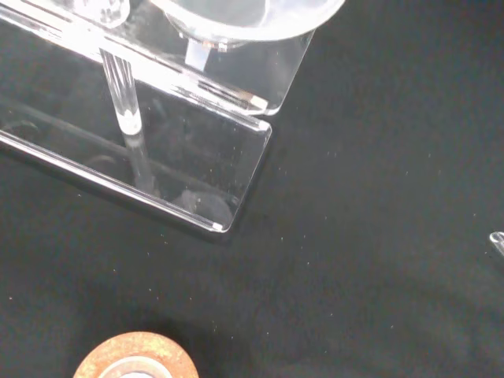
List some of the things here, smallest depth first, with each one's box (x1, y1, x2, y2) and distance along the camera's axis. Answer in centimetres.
1. copper-colored metal ring: [74, 332, 198, 378], 29.6 cm
2. clear acrylic rack: [0, 0, 343, 232], 37.9 cm

